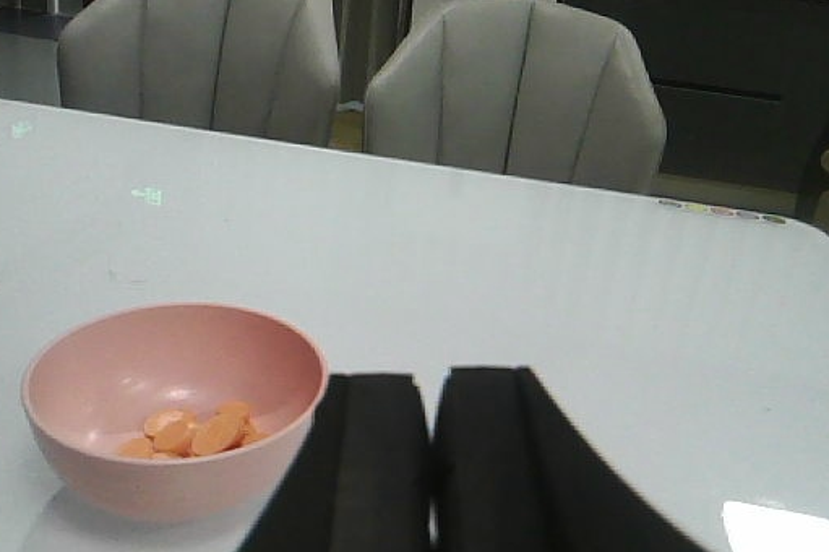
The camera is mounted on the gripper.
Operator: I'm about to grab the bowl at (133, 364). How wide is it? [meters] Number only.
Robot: 0.128
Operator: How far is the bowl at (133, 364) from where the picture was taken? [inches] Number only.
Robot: 16.2
